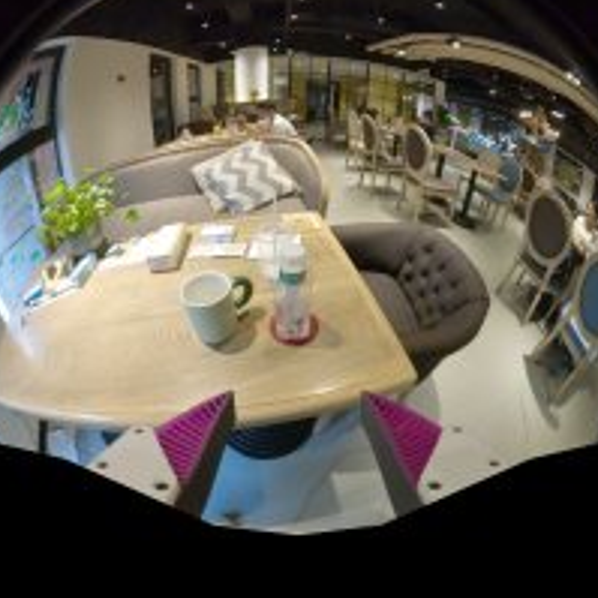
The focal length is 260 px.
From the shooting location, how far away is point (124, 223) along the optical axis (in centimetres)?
120.8

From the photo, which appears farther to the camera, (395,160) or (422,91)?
(422,91)

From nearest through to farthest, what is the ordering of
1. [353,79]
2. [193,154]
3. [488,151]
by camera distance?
[193,154], [488,151], [353,79]

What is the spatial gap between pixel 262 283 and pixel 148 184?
139.3cm

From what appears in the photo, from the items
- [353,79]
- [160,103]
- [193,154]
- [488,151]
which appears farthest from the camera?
[353,79]

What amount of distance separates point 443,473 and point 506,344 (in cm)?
181.6

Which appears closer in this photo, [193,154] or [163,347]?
[163,347]

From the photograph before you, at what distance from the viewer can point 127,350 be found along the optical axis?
41.7cm

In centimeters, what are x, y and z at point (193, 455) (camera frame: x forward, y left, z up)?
(8.6, 4.2, -6.3)

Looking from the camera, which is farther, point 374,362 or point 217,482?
point 217,482

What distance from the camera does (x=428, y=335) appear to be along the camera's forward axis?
59.4cm

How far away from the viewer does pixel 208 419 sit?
0.115 m

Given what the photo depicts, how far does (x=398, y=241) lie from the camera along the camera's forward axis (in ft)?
3.070

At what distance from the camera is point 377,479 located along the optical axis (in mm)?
812

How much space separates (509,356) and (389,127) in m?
3.690

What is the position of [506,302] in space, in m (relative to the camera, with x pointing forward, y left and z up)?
(1.584, -1.637, -0.028)

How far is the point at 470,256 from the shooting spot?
2.037 meters

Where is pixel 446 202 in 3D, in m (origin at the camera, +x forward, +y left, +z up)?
(2.990, -2.003, 1.302)

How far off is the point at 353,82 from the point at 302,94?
4.203 ft

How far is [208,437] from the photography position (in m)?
0.102

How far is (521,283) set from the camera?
175.8 centimetres

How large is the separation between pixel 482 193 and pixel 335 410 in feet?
10.383

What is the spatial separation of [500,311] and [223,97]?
6.742m
